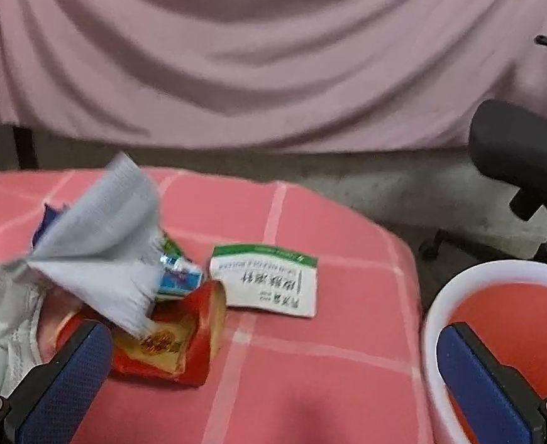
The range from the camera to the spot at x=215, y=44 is 93 centimeters.
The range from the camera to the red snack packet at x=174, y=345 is 15 centimeters.
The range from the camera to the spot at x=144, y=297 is 14 centimeters.
